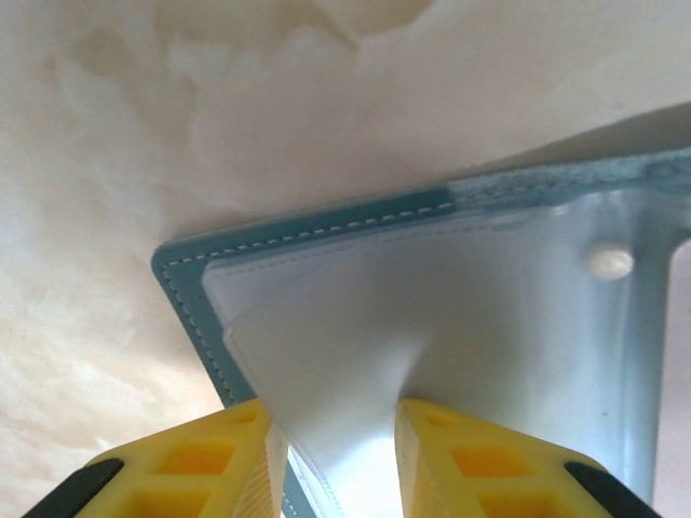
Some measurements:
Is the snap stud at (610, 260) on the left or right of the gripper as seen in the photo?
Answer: right
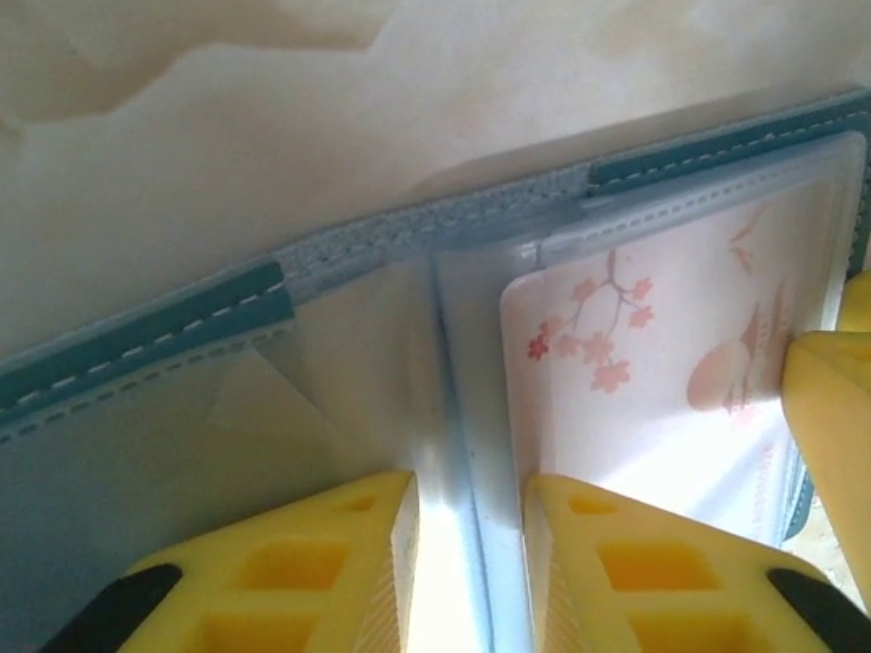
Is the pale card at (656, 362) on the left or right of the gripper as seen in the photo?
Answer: right
